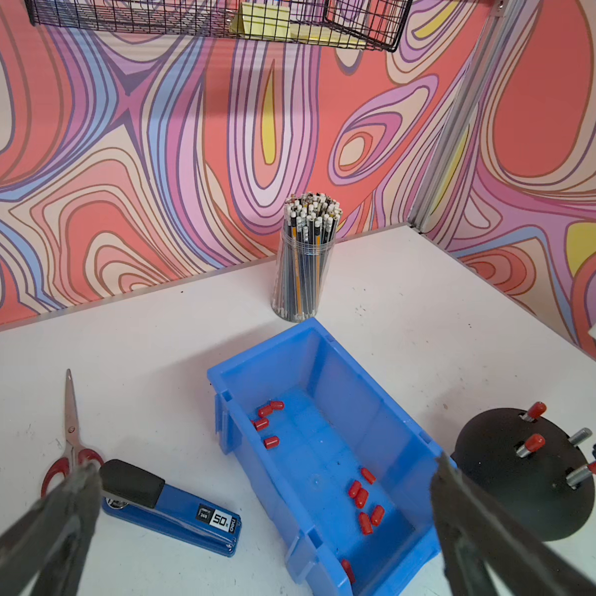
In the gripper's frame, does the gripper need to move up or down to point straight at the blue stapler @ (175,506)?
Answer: down
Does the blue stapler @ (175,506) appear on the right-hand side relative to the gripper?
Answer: no
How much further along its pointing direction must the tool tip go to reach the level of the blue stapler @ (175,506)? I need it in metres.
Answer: approximately 0.138 metres
